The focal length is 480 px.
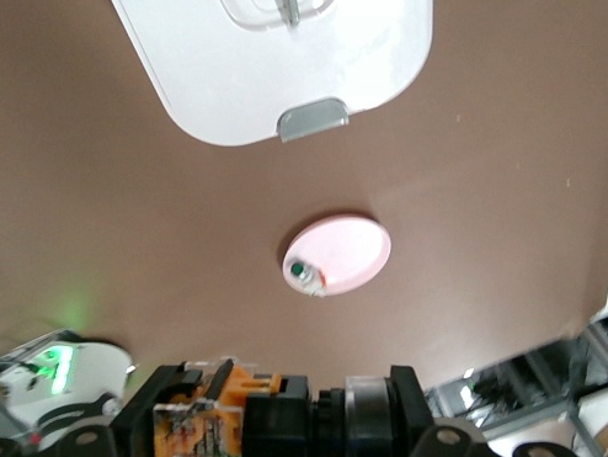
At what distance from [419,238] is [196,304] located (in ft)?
1.326

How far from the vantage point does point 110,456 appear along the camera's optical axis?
0.344ft

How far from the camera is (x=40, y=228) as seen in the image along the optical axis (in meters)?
0.644

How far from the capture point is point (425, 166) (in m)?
0.718

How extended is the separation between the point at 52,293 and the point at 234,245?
0.938ft

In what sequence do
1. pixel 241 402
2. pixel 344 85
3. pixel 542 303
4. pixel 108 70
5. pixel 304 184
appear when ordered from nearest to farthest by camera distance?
pixel 241 402, pixel 344 85, pixel 108 70, pixel 304 184, pixel 542 303

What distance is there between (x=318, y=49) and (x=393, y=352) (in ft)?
2.837

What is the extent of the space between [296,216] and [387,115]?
0.205 meters

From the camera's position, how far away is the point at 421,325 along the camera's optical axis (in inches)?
41.35

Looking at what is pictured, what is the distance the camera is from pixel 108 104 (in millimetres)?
544

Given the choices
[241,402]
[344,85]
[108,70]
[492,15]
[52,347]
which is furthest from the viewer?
[52,347]

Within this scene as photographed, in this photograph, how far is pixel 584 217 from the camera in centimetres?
89.8

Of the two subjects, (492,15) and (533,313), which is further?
(533,313)

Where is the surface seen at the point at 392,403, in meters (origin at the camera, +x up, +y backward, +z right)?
(-0.050, -0.137, 0.025)

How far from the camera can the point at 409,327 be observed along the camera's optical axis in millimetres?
1042

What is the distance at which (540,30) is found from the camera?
1.943ft

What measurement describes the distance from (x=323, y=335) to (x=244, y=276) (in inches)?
10.69

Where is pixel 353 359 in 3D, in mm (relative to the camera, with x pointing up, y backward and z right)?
(-296, -1086, 113)

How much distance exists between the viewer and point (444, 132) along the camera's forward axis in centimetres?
67.9

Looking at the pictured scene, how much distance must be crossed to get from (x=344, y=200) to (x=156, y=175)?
275mm

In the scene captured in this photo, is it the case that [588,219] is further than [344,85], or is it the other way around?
[588,219]

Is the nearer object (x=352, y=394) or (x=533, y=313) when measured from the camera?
(x=352, y=394)

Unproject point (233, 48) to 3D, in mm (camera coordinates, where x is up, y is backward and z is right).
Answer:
(141, -371, -55)
